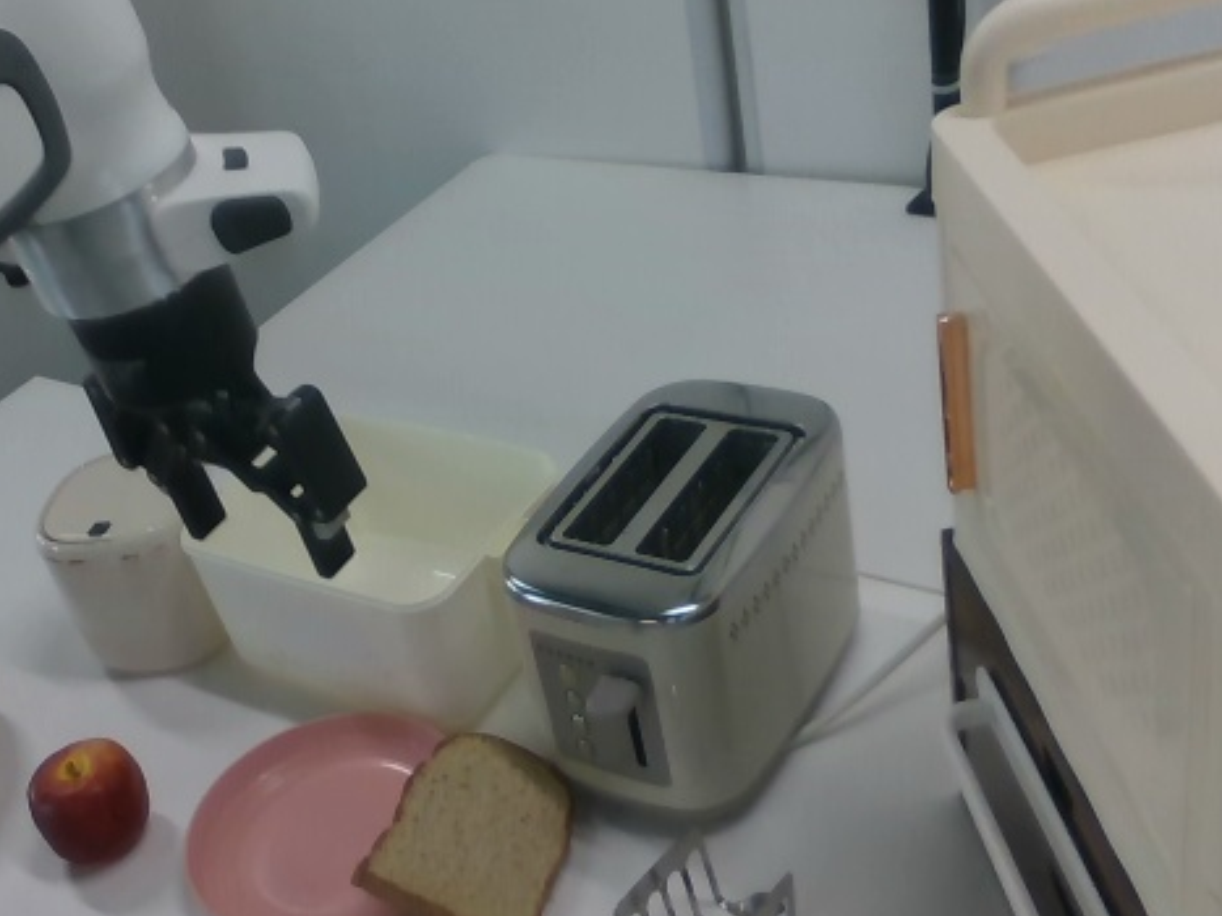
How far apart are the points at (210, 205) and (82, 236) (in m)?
0.053
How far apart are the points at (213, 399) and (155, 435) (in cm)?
5.2
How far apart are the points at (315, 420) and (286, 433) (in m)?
0.018
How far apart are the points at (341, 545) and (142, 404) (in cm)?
11.7
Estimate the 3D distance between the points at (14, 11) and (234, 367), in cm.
18.2
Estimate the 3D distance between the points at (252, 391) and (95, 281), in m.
0.093
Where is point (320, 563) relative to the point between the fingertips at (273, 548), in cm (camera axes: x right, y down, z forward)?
2.7, 0.5, -4.2
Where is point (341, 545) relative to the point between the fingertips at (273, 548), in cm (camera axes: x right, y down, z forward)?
3.7, -0.4, -4.6
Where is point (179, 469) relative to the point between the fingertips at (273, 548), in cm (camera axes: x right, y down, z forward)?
-4.8, -3.9, 0.3
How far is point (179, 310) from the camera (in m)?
0.675
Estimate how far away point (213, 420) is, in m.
0.723
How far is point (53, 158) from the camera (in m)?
0.600
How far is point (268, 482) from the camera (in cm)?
72.4
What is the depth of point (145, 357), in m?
0.682
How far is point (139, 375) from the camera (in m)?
0.689
